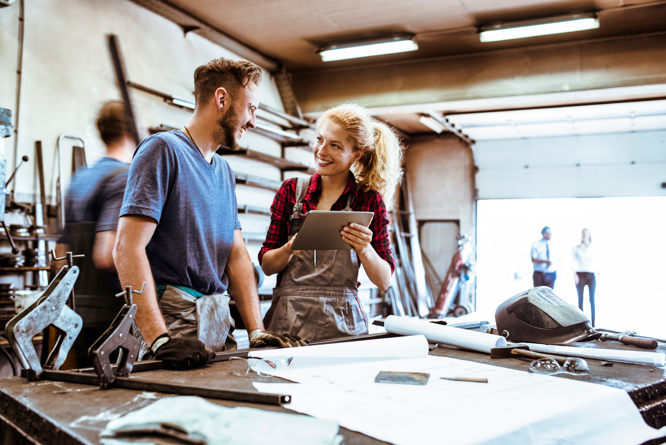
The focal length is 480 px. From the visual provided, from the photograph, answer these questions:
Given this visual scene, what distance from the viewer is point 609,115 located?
7375mm

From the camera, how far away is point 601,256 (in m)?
8.51

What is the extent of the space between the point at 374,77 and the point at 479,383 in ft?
18.8

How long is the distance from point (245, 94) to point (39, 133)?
278 cm

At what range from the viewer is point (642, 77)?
5168 mm

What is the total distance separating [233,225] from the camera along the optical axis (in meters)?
1.83

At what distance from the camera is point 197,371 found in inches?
47.2

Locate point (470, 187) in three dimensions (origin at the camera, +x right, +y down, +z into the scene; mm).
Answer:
(2694, -681, 9484)

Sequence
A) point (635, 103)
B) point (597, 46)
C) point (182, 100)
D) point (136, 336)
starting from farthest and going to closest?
1. point (635, 103)
2. point (597, 46)
3. point (182, 100)
4. point (136, 336)

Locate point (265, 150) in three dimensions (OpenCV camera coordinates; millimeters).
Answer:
(-862, -922, 6168)

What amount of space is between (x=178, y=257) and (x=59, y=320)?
464 millimetres

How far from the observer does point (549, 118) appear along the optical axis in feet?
25.1

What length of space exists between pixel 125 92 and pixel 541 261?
673cm

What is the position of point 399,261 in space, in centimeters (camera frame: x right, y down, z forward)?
(121, 70, 875)

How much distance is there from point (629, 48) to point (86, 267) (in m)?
5.79

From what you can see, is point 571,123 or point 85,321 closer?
point 85,321

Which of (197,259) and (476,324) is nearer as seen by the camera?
(197,259)

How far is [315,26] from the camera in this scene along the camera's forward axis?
17.7 feet

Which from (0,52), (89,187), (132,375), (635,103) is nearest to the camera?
(132,375)

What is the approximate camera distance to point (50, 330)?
2.47 meters

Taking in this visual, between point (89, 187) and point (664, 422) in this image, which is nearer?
point (664, 422)

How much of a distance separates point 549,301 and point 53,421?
153 centimetres

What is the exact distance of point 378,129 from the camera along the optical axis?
224 cm
